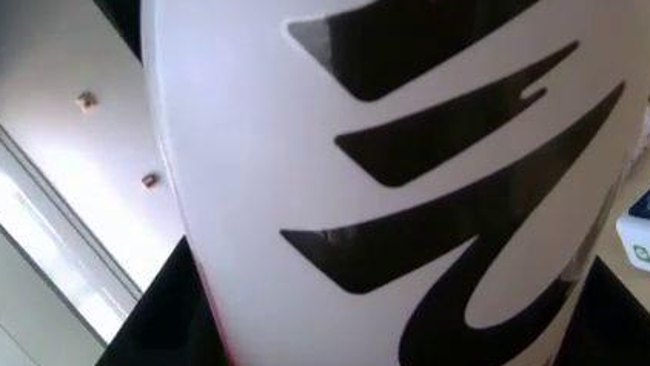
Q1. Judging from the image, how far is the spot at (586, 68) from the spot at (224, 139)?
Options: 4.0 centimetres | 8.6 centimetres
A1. 4.0 centimetres

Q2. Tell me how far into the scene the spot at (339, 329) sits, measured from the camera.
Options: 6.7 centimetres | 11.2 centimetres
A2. 6.7 centimetres

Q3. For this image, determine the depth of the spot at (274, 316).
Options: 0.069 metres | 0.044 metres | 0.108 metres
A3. 0.069 metres

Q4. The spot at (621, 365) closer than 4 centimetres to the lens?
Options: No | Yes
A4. No

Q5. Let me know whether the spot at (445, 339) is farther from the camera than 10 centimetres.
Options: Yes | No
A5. No

